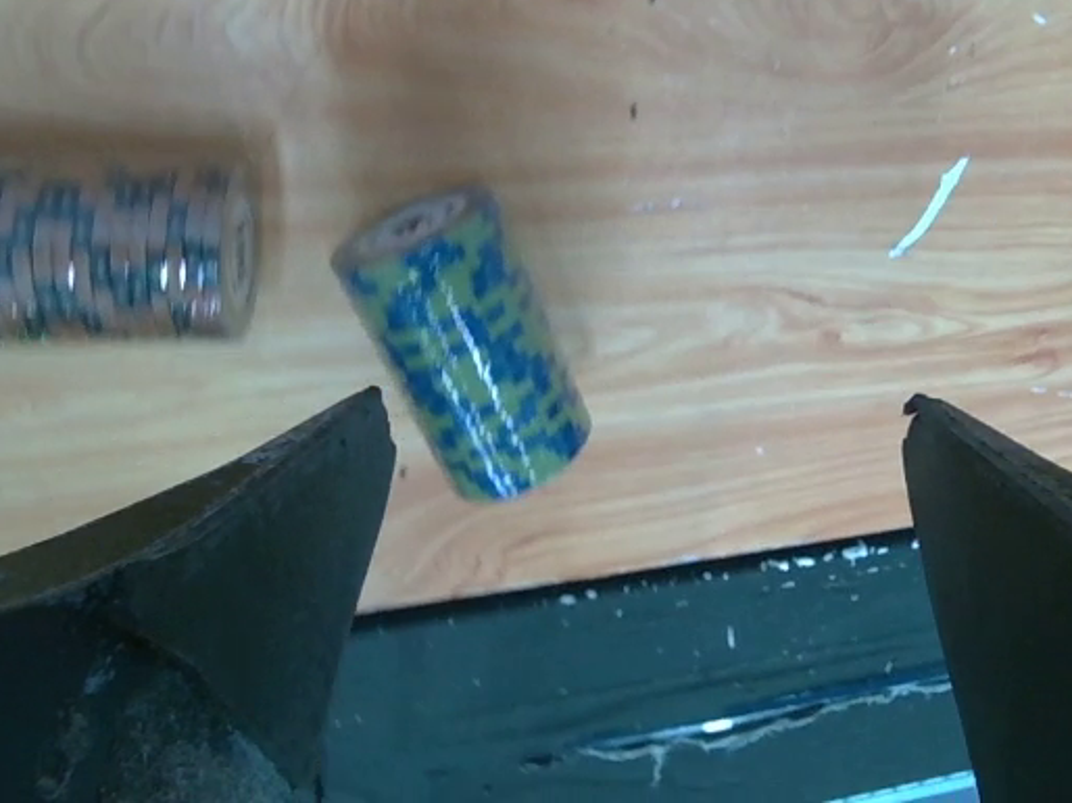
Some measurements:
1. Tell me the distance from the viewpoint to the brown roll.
6.7 inches.
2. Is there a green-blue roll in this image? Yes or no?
Yes.
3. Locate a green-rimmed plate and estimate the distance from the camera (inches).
Green-rimmed plate not found.
